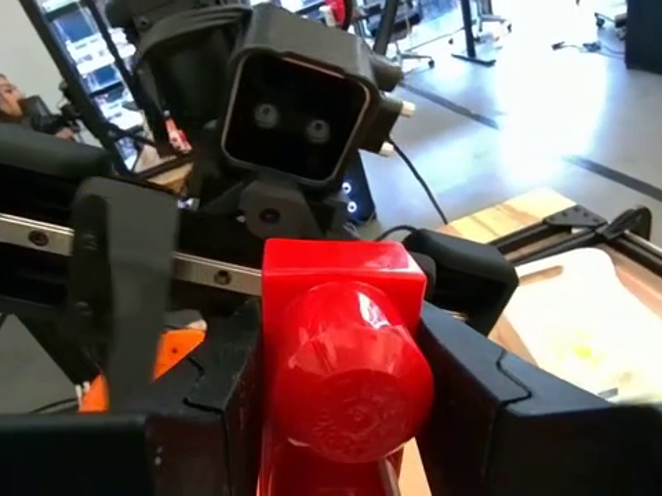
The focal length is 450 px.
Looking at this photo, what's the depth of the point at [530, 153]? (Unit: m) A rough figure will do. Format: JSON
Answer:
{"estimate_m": 2.65}
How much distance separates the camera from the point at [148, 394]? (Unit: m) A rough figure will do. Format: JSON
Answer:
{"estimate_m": 0.06}
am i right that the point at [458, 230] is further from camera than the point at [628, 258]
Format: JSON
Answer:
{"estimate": true}
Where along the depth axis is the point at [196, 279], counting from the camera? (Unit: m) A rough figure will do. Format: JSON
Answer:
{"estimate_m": 0.15}
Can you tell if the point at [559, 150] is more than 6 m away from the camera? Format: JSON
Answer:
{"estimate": false}
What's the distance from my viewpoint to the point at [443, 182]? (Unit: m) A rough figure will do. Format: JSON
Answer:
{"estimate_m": 2.67}
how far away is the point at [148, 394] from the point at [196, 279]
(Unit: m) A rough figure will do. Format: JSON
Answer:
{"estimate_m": 0.09}
